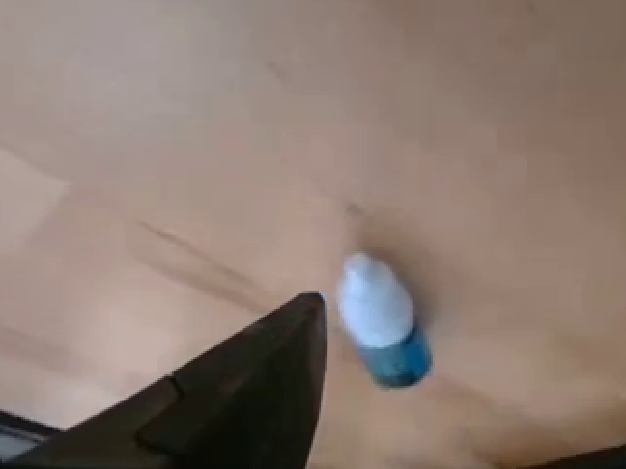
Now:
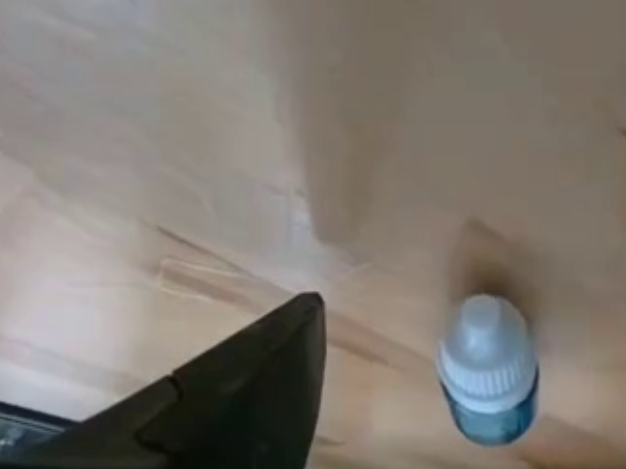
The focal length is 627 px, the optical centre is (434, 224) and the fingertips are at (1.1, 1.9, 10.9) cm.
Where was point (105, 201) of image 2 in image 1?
[120, 210]
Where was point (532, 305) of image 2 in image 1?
[419, 276]
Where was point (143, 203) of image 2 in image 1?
[154, 211]
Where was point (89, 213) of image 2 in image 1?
[109, 221]
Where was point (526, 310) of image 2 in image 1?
[411, 279]
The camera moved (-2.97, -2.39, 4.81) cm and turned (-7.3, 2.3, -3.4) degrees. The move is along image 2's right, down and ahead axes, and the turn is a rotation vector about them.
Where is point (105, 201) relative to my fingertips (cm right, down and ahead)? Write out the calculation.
Match in image 1: (120, 210)
Lens distortion: small
Without the rotation = (120, 210) rotated by (7.3, -2.3, 3.4) degrees = (87, 108)
Disparity in y = 108 - 201 = -93 px
Pixels from centre = 108 - 224 = -116 px
Depth = (focal length * move down - pixels from centre * move ahead) / disparity = (627 * (-2.39) - (-116) * 4.81) / (-93) = (-1498.53 - (-557.96)) / (-93) = -940.57 / (-93) = 10.1 cm
Right of the camera = (x - centre x) * depth / focal length = (105 - 434) * 10.1 / 627 = -5.3 cm
Down from the camera = (y - centre y) * depth / focal length = (201 - 224) * 10.1 / 627 = -0.4 cm
From the fingertips = (right, down, depth) - fingertips = (-5.3, -0.4, 10.1) - (1.1, 1.9, 10.9) = (-6.4, -2.3, -0.8) cm
Between the fingers? no
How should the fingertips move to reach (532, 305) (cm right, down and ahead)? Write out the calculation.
Match in image 1: (419, 276)
Lens distortion: small
Without the rotation = (419, 276) rotated by (7.3, -2.3, 3.4) degrees = (393, 194)
Disparity in x = 393 - 532 = -139 px
Pixels from centre = 393 - 434 = -41 px
Depth = (focal length * move right - pixels from centre * move ahead) / disparity = (627 * (-2.97) - (-41) * 4.81) / (-139) = (-1862.19 - (-197.21)) / (-139) = -1664.98 / (-139) = 12.0 cm
Right of the camera = (x - centre x) * depth / focal length = (532 - 434) * 12.0 / 627 = 1.9 cm
Down from the camera = (y - centre y) * depth / focal length = (305 - 224) * 12.0 / 627 = 1.6 cm
From the fingertips = (right, down, depth) - fingertips = (1.9, 1.6, 12.0) - (1.1, 1.9, 10.9) = (0.8, -0.3, 1.1) cm
Between the fingers? maybe
